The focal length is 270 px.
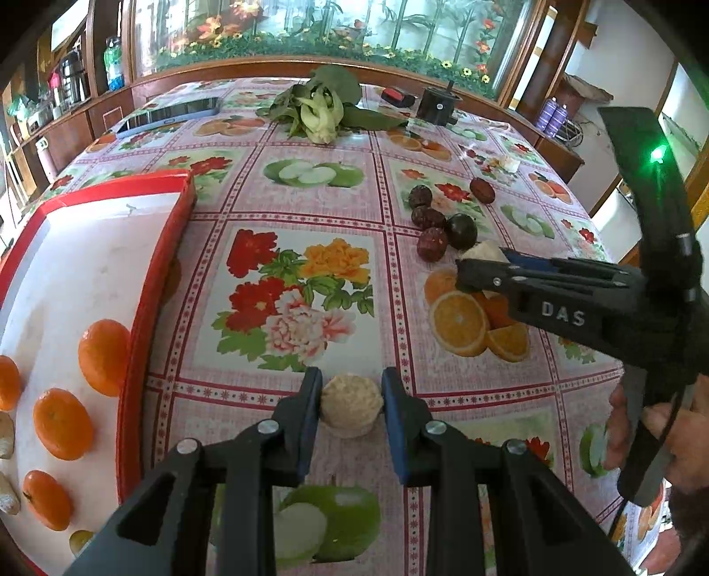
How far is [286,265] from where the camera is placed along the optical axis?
15.9 cm

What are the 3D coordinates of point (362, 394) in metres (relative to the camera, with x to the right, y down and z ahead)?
(0.004, 0.035, 0.103)

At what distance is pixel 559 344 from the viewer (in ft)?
0.550

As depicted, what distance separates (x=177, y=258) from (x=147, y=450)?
116mm

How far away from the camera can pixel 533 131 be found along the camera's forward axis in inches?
35.35

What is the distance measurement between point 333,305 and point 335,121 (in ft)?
0.682

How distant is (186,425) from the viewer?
0.102 meters

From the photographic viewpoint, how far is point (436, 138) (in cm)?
32.6

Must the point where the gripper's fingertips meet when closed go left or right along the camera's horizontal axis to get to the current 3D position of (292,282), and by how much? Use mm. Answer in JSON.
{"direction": "left", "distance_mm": 33}

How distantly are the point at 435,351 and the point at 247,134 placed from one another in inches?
11.40

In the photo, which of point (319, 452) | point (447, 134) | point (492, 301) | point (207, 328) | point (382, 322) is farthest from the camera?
point (447, 134)

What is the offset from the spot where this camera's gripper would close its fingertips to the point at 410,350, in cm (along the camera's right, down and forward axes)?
(3.3, -1.0, 1.4)

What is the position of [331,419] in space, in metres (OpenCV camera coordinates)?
(-0.008, 0.045, 0.100)

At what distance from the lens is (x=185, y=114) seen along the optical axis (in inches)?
10.15

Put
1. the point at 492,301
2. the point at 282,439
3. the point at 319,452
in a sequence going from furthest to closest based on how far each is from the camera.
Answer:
the point at 492,301, the point at 319,452, the point at 282,439

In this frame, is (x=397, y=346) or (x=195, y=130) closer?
(x=397, y=346)

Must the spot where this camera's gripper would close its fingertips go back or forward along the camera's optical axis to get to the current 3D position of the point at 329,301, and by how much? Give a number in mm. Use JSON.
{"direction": "forward", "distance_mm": 21}

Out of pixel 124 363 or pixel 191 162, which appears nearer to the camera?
pixel 124 363

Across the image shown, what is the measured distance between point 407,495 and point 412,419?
5.5 centimetres

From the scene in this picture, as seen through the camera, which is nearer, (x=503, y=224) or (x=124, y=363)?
(x=124, y=363)

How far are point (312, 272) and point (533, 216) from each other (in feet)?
0.923

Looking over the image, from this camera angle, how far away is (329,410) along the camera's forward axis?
101mm

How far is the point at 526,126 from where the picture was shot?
89.9cm

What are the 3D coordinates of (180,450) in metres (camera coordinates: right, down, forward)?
(-0.051, 0.043, 0.060)

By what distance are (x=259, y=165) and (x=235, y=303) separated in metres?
0.146

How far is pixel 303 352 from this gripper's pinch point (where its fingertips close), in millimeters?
26

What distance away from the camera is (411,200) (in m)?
0.204
